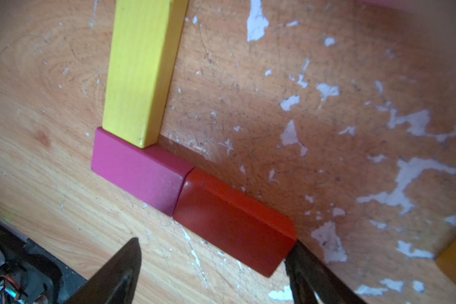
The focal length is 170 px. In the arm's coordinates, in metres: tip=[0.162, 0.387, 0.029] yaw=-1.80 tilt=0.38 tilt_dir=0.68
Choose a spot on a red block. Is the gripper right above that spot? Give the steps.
Red block: pixel (234, 224)
Going straight down, the gripper lands at: (213, 246)
Gap right in the picture: about 0.012 m
Gap up in the picture: about 0.016 m
Picture right, in the arm's axes = (cos(yaw), sin(yaw)) = (cos(-1.80), sin(-1.80)) = (-0.227, -0.974)
Picture up, in the arm's axes = (-sin(yaw), cos(yaw)) = (0.974, -0.227)
Move = gap right * picture right + gap up * picture up = 0.012 * (-0.227, -0.974) + 0.016 * (0.974, -0.227) = (0.013, -0.015) m
New position = tip + move = (0.162, 0.387) + (0.013, -0.015) = (0.175, 0.372) m
Length of the move = sqrt(0.013^2 + (-0.015)^2) = 0.01985 m
Lined up (within 0.02 m)? 0.01985 < 0.02, so yes
